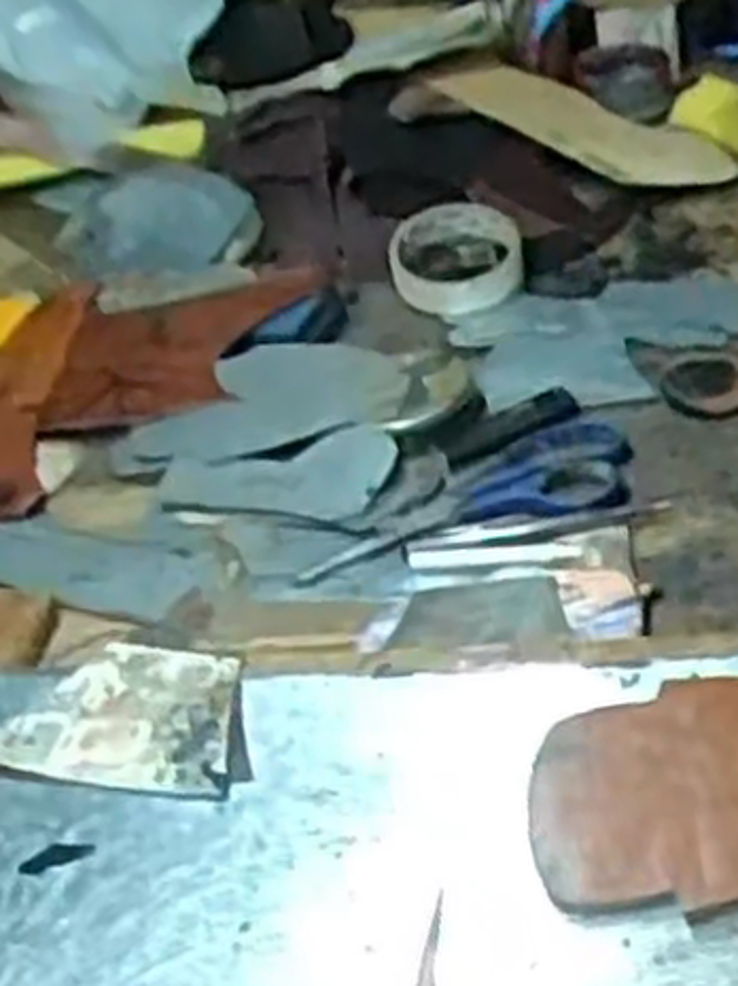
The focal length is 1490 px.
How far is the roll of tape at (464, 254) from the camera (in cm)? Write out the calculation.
Opposite edges: (388, 261), (524, 261)
Real size ≈ 8.8 cm
Apparent size = 524 − 388 = 136 px
Distance = focal length × real size ÷ apparent size = 1490 × 8.8 ÷ 136 = 96.4 cm
